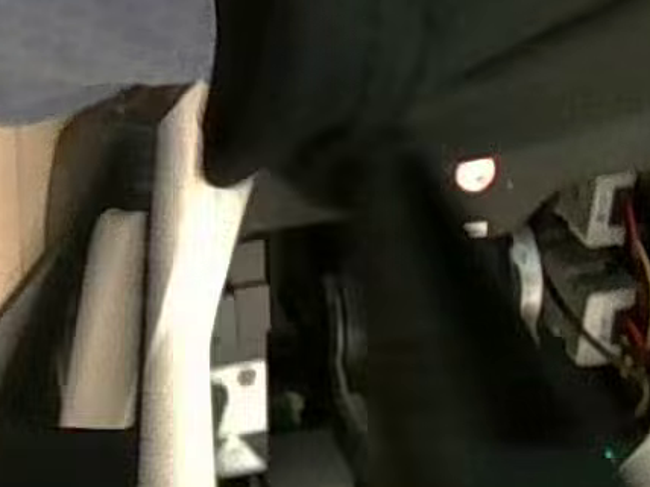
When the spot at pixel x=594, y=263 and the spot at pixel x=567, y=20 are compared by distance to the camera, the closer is the spot at pixel x=567, y=20.
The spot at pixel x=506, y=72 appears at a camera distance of 0.145 m.
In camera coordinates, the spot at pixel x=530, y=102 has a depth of 0.149 m.
